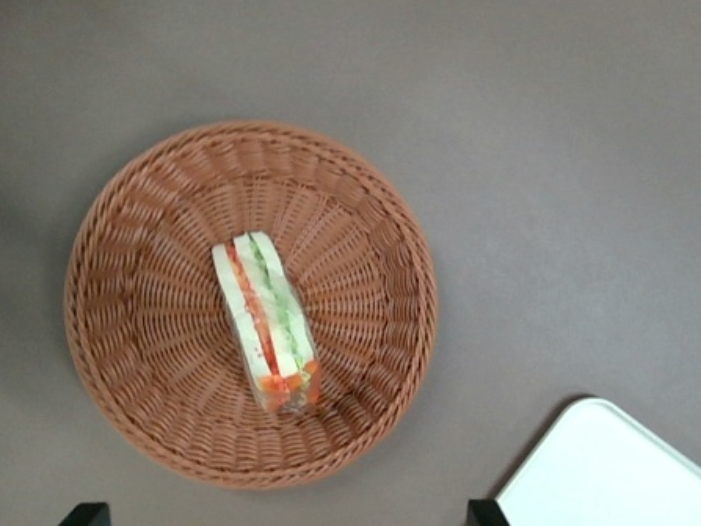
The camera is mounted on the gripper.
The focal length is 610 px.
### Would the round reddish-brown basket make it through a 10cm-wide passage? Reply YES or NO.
NO

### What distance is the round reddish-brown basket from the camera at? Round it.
roughly 52cm

